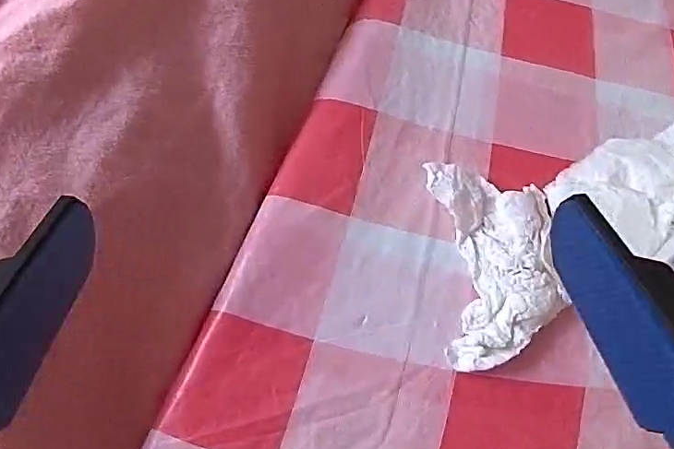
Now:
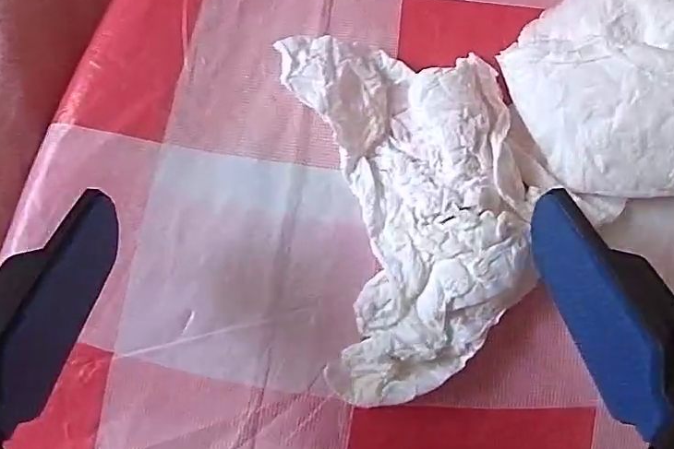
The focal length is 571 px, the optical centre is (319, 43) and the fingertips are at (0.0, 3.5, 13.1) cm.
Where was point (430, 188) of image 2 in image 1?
[506, 256]
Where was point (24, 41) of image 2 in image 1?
[250, 136]
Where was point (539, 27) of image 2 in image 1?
[570, 173]
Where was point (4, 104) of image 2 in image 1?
[237, 177]
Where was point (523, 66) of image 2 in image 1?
[558, 196]
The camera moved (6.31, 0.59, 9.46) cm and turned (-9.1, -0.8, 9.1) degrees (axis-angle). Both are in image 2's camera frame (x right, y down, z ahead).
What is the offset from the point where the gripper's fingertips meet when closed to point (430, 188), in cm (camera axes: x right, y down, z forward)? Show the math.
Same point in image 1: (506, 256)
Lens distortion: too large to triangulate
Depth by eye ≈ 12.3 cm
Right of the camera = (x - centre x) * depth / focal length = (430 - 319) * 12.3 / 571 = 2.4 cm
Down from the camera = (y - centre y) * depth / focal length = (188 - 43) * 12.3 / 571 = 3.1 cm
From the fingertips = (right, down, depth) - fingertips = (2.4, 3.1, 12.3) - (0.0, 3.5, 13.1) = (2.4, -0.4, -0.8) cm
Between the fingers? maybe
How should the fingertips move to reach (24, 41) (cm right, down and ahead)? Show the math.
Same point in image 1: (250, 136)
Lens distortion: too large to triangulate
Depth by eye ≈ 14.8 cm
Right of the camera ≈ -8.4 cm
Down from the camera ≈ -0.1 cm
From the fingertips = (right, down, depth) - fingertips = (-8.4, -0.1, 14.8) - (0.0, 3.5, 13.1) = (-8.4, -3.6, 1.7) cm
Between the fingers? no
